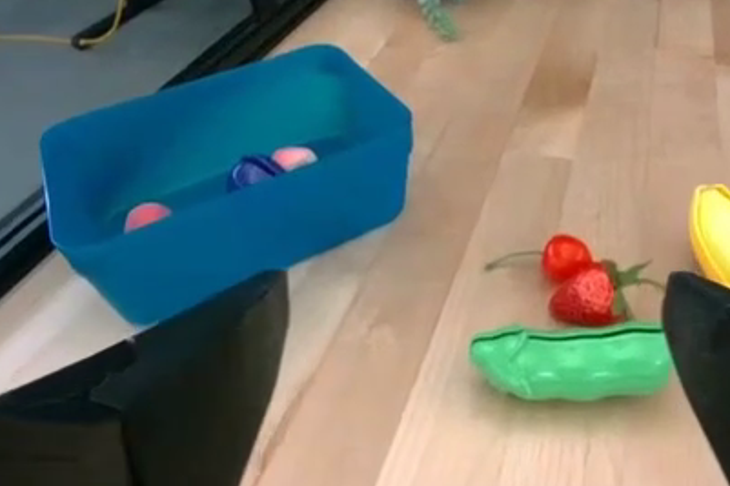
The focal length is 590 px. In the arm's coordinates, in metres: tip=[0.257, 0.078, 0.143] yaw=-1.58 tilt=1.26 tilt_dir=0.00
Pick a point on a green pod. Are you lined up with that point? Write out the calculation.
Green pod: at (543, 364)
Where the gripper would land if lowered straight down: below the picture
Gap right in the picture ≈ 0.032 m
Gap up in the picture ≈ 0.075 m
Picture right, in the arm's axes = (cos(yaw), sin(yaw)) = (cos(-1.58), sin(-1.58)) = (-0.009, -1.000)
Picture up, in the arm's axes = (-sin(yaw), cos(yaw)) = (1.000, -0.009)
Move = gap right × picture right + gap up × picture up = 0.032 × (-0.009, -1.000) + 0.075 × (1.000, -0.009) = (0.075, -0.033) m
New position = tip + move = (0.257, 0.078) + (0.075, -0.033) = (0.332, 0.045) m
Distance to move = √(0.075² + (-0.033)²) = 0.082 m
Lined up (within 0.02 m)? 0.082 ≥ 0.02, so no
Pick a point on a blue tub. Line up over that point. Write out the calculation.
Blue tub: at (155, 146)
Where the gripper would land if lowered straight down: below the picture
Gap right in the picture ≈ -0.188 m
Gap up in the picture ≈ 0.241 m
Picture right, in the arm's axes = (cos(yaw), sin(yaw)) = (cos(-1.58), sin(-1.58)) = (-0.009, -1.000)
Picture up, in the arm's axes = (-sin(yaw), cos(yaw)) = (1.000, -0.009)
Move = gap right × picture right + gap up × picture up = -0.188 × (-0.009, -1.000) + 0.241 × (1.000, -0.009) = (0.243, 0.186) m
New position = tip + move = (0.257, 0.078) + (0.243, 0.186) = (0.500, 0.264) m
Distance to move = √(0.243² + 0.186²) = 0.306 m
Already lined up (within 0.02 m)? 0.306 ≥ 0.02, so no
